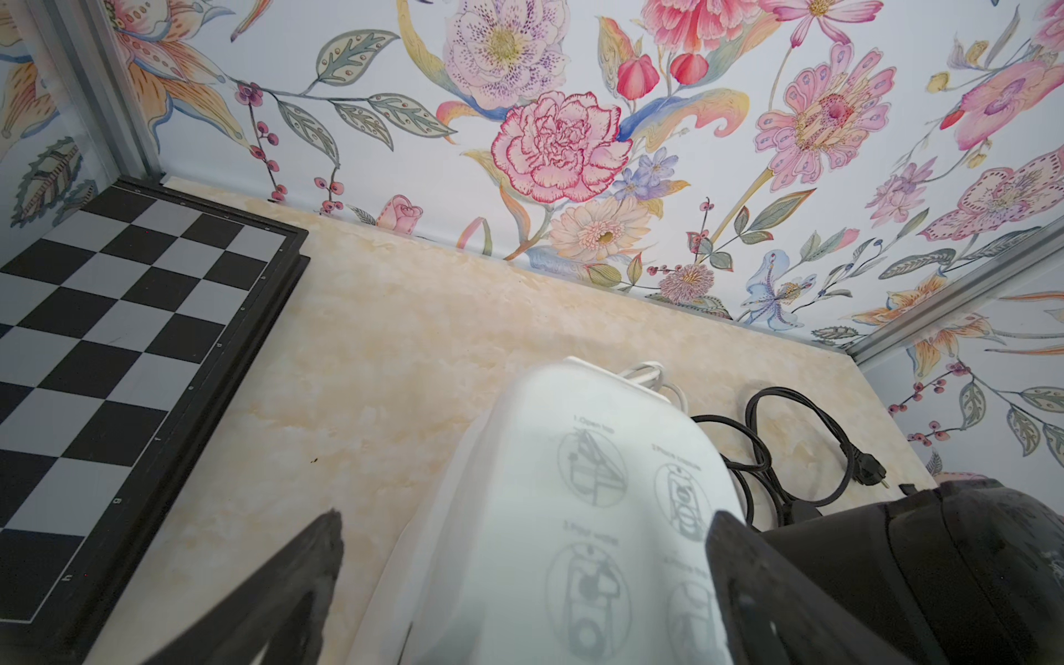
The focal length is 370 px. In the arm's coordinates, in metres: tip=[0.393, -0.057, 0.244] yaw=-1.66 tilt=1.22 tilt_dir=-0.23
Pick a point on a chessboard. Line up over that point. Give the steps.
Chessboard: at (115, 345)
Spot straight below the gripper: (527, 535)
Error right in the picture ≈ -0.231 m
Error up in the picture ≈ 0.136 m
Picture right, in the arm's axes = (cos(yaw), sin(yaw)) = (cos(-1.66), sin(-1.66)) = (-0.089, -0.996)
Picture up, in the arm's axes = (-sin(yaw), cos(yaw)) = (0.996, -0.089)
Move = error right · picture right + error up · picture up = -0.231 · (-0.089, -0.996) + 0.136 · (0.996, -0.089) = (0.156, 0.218) m
Target = tip + move = (0.393, -0.057) + (0.156, 0.218) = (0.549, 0.161) m
Distance to move = √(0.156² + 0.218²) = 0.268 m
Lined up already (within 0.02 m)? 0.268 ≥ 0.02, so no
